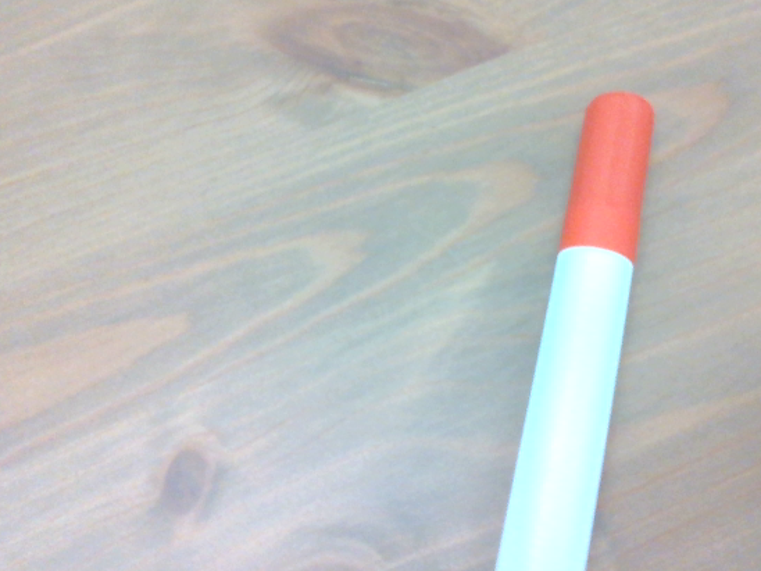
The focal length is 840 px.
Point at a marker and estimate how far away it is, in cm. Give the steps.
Pixel: (549, 518)
Endpoints: (541, 336), (619, 351)
Size in the image = √((619 - 541)² + (351 - 336)²) = 79 px
Real size ≈ 1.4 cm
Distance from the camera = focal length × real size / size in the image = 840 × 1.4 / 79 = 14.9 cm
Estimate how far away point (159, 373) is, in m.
0.171
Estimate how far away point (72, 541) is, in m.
0.160
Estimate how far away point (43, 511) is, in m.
0.163
